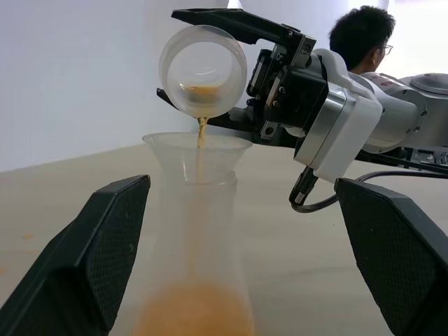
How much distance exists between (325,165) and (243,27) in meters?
0.096

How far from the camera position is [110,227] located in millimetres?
67

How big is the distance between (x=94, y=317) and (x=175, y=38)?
0.151m

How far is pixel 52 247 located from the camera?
0.059m

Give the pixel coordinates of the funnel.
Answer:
(198, 150)

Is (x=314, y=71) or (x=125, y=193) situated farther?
(x=314, y=71)

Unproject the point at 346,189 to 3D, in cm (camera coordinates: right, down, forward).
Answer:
(4.3, 0.7, 9.6)

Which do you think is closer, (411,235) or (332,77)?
(411,235)

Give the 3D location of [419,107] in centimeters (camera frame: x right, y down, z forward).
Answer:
(15.6, -4.9, 21.8)

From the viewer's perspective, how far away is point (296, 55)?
0.168 meters

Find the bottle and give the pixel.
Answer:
(192, 280)

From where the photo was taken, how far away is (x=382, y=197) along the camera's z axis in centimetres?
7.5

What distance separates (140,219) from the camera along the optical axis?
0.090 m

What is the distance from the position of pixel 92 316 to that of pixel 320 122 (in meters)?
0.138

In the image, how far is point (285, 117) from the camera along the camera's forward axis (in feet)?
0.542

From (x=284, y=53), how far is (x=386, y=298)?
0.151 meters

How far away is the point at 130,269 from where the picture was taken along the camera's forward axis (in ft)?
0.261

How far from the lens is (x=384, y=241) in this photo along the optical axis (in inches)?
2.82
